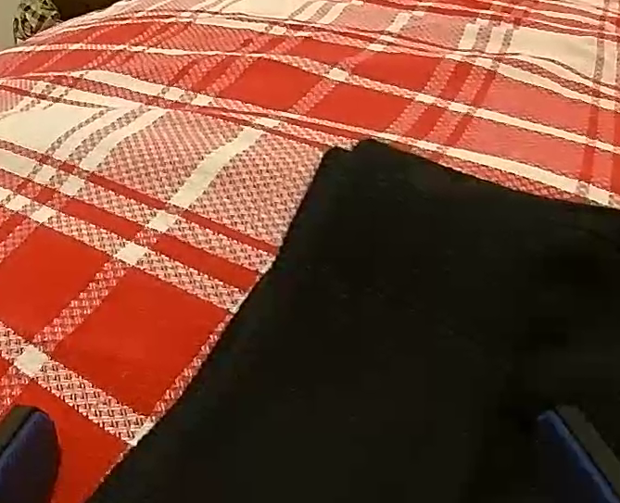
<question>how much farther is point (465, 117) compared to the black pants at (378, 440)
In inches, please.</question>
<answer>Roughly 3.7 inches farther from the camera.</answer>
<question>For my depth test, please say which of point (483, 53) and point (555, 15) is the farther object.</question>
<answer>My answer is point (555, 15).</answer>
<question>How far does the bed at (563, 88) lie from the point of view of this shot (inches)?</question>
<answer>The camera is 8.2 inches from the bed at (563, 88).</answer>
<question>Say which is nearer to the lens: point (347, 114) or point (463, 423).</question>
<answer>Point (463, 423) is closer to the camera.</answer>
